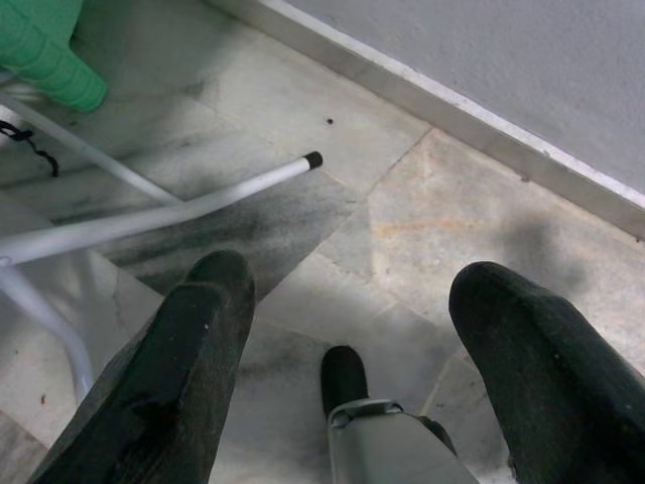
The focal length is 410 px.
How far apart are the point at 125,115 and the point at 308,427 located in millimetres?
674

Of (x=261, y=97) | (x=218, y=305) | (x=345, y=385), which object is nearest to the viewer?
(x=218, y=305)

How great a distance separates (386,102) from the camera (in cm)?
74.2

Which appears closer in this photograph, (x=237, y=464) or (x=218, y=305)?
(x=218, y=305)

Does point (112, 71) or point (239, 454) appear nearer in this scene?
point (239, 454)

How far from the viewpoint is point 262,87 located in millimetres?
773

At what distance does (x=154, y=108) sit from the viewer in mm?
799

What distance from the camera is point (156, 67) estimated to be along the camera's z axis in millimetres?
823

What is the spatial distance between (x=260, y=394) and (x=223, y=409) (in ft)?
2.039

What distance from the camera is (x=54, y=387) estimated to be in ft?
2.223

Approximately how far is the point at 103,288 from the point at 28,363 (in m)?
0.172

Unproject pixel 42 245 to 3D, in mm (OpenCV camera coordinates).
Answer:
(-273, 2, 392)

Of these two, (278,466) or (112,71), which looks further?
(112,71)

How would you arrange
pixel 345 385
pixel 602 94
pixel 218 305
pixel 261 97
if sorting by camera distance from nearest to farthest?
1. pixel 218 305
2. pixel 602 94
3. pixel 345 385
4. pixel 261 97

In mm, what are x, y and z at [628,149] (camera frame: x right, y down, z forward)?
(400, -124, 541)

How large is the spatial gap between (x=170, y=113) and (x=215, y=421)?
0.820m

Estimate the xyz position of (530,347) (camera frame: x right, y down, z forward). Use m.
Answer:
(0.035, 0.018, 0.070)

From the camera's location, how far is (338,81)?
75.8cm

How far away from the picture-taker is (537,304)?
7.3 centimetres

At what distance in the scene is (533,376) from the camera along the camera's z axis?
0.069 m

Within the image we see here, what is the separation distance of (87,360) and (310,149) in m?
0.483

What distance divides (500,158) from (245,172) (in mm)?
444

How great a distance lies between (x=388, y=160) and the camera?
0.727 meters
